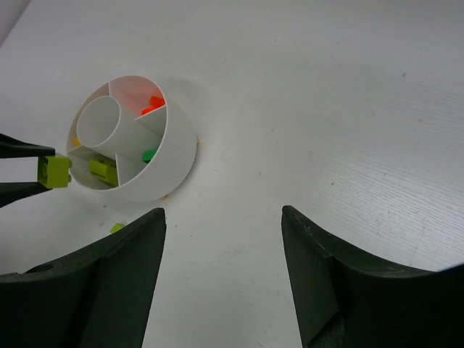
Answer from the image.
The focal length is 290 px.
### Judging by the image, how wide do you think the small green brick at [54, 175] is?
3.0cm.

